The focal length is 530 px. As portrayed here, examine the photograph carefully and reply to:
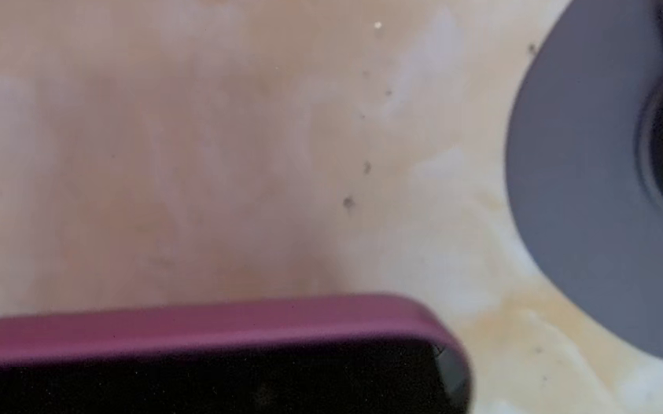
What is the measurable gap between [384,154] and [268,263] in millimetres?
31

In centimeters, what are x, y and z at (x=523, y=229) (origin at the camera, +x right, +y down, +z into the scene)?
(3.7, 0.4, 12.2)

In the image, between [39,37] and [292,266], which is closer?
[39,37]

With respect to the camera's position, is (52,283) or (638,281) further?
(638,281)

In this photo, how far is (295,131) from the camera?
10.7 centimetres

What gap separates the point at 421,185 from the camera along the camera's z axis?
11.6cm

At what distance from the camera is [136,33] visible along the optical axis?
3.75 inches

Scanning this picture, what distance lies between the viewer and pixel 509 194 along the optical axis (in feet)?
0.395

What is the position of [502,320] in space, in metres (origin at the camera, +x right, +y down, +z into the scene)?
(0.033, 0.021, 0.125)

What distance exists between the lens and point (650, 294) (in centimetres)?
13.2

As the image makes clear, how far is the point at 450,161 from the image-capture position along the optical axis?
0.116 m

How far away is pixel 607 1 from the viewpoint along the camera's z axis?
11.9cm

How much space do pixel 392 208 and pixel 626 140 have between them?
0.048m

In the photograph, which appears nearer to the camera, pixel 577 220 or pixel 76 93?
pixel 76 93

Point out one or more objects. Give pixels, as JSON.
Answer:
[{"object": "phone", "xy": [167, 346]}]

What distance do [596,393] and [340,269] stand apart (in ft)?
0.201

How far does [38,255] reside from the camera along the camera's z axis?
0.097 m

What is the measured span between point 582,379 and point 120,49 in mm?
116
